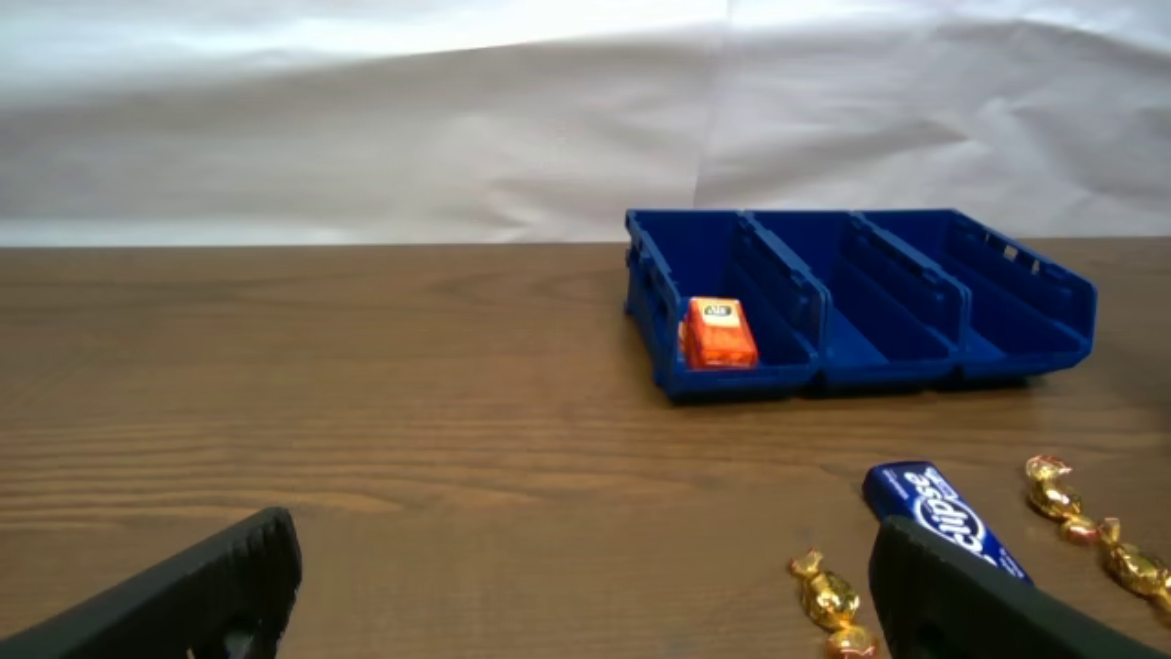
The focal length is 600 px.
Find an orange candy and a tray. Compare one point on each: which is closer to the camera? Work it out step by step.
Orange candy: at (718, 334), depth: about 39.2 cm
Tray: at (862, 301), depth: about 47.5 cm
Depths: 39.2 < 47.5
Closer: orange candy
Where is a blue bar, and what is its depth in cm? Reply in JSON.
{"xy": [945, 513], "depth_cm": 29.0}
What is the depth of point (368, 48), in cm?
50.0
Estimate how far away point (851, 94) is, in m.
0.555
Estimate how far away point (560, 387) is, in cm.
41.9
